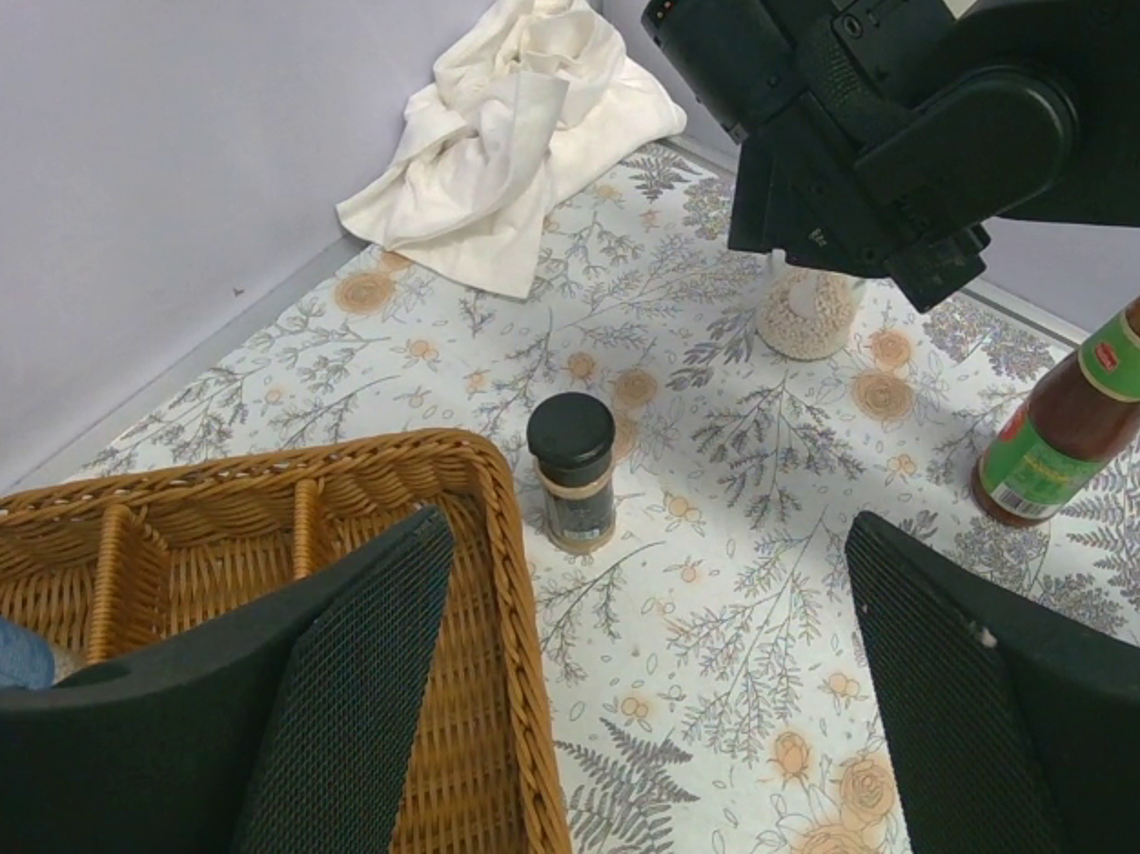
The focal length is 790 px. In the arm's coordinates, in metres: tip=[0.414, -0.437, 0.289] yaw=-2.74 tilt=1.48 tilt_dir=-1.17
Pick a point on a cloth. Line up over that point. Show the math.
Cloth: pixel (538, 108)
Going straight down, the gripper lands at: (623, 793)
Offset right in the image ≈ -0.070 m
Offset up in the image ≈ 0.386 m
Image right, in the arm's axes = (cos(yaw), sin(yaw)) = (cos(-2.74), sin(-2.74)) = (-0.920, -0.391)
Image up, in the arm's axes = (-sin(yaw), cos(yaw)) = (0.391, -0.920)
Move = offset right × image right + offset up × image up = -0.070 × (-0.920, -0.391) + 0.386 × (0.391, -0.920) = (0.215, -0.328) m
New position = tip + move = (0.414, -0.437) + (0.215, -0.328) = (0.629, -0.765) m
Length of the move = √(0.215² + (-0.328)²) = 0.392 m
Lined up already (within 0.02 m)? 0.392 ≥ 0.02, so no
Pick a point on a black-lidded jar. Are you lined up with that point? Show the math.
Black-lidded jar: pixel (570, 434)
Going straight down, the gripper lands at: (623, 793)
Offset right in the image ≈ -0.030 m
Offset up in the image ≈ 0.133 m
Image right, in the arm's axes = (cos(yaw), sin(yaw)) = (cos(-2.74), sin(-2.74)) = (-0.920, -0.391)
Image up, in the arm's axes = (-sin(yaw), cos(yaw)) = (0.391, -0.920)
Move = offset right × image right + offset up × image up = -0.030 × (-0.920, -0.391) + 0.133 × (0.391, -0.920) = (0.080, -0.111) m
New position = tip + move = (0.414, -0.437) + (0.080, -0.111) = (0.494, -0.548) m
Length of the move = √(0.080² + (-0.111)²) = 0.137 m
Lined up (within 0.02 m)? 0.137 ≥ 0.02, so no
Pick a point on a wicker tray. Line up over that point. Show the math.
Wicker tray: pixel (110, 561)
Going straight down, the gripper lands at: (623, 793)
Offset right in the image ≈ -0.243 m
Offset up in the image ≈ 0.083 m
Image right, in the arm's axes = (cos(yaw), sin(yaw)) = (cos(-2.74), sin(-2.74)) = (-0.920, -0.391)
Image up, in the arm's axes = (-sin(yaw), cos(yaw)) = (0.391, -0.920)
Move = offset right × image right + offset up × image up = -0.243 × (-0.920, -0.391) + 0.083 × (0.391, -0.920) = (0.256, 0.019) m
New position = tip + move = (0.414, -0.437) + (0.256, 0.019) = (0.670, -0.418) m
Length of the move = √(0.256² + 0.019²) = 0.257 m
Lined up already (within 0.02 m)? 0.257 ≥ 0.02, so no
